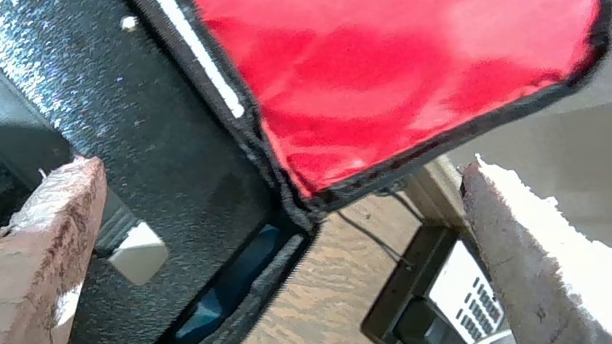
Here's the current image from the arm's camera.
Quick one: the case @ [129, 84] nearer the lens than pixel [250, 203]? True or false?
True

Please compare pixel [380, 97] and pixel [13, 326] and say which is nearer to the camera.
Pixel [13, 326] is nearer.

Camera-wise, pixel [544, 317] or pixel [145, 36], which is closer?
Pixel [544, 317] is the nearer one.

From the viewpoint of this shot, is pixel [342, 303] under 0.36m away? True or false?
False

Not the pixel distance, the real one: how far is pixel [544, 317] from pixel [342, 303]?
Estimated: 0.448m.

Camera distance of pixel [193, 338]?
The camera is 0.251m from pixel [193, 338].

